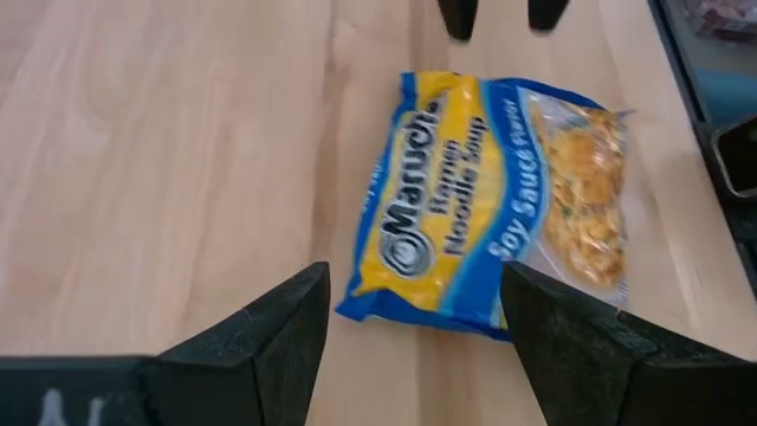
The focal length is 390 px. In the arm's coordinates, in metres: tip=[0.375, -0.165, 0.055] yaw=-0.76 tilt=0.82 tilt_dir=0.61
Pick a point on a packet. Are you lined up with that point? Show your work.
Packet: at (498, 175)
Where the gripper would land if it went straight down: (395, 303)
Offset right in the picture ≈ 0.042 m
Offset up in the picture ≈ 0.052 m
Picture right, in the arm's axes = (cos(yaw), sin(yaw)) = (cos(-0.76), sin(-0.76)) = (0.725, -0.689)
Picture up, in the arm's axes = (-sin(yaw), cos(yaw)) = (0.689, 0.725)
Move = offset right × picture right + offset up × picture up = 0.042 × (0.725, -0.689) + 0.052 × (0.689, 0.725) = (0.066, 0.009) m
New position = tip + move = (0.375, -0.165) + (0.066, 0.009) = (0.441, -0.156) m
Length of the move = √(0.066² + 0.009²) = 0.067 m
Lined up (within 0.02 m)? 0.067 ≥ 0.02, so no
